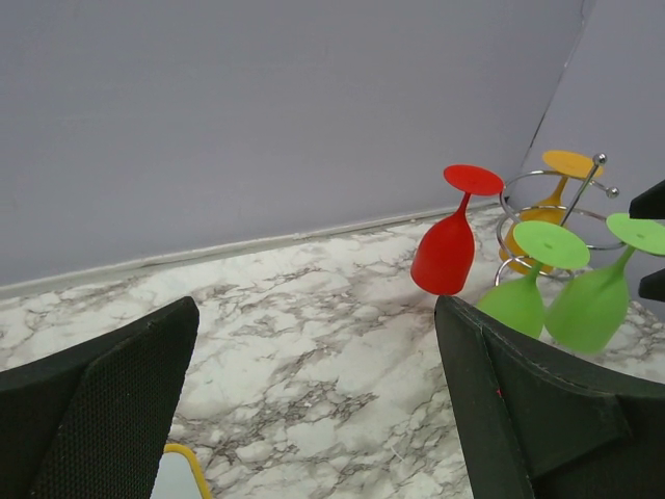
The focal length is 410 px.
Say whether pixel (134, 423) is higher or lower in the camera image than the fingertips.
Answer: lower
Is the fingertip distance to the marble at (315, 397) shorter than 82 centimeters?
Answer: yep
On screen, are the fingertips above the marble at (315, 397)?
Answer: yep
